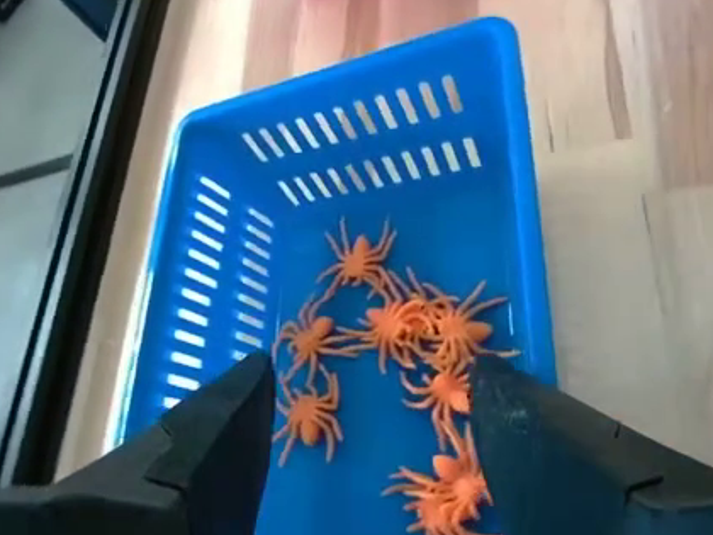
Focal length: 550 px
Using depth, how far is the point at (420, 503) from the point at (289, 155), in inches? 4.8 in.
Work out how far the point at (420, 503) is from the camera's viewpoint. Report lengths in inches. 6.2 in.
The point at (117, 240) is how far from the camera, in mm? 267 mm.
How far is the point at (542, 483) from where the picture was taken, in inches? 3.1 in.
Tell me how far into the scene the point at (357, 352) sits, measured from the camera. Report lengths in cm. 18.6 cm.
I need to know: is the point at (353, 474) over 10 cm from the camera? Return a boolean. True
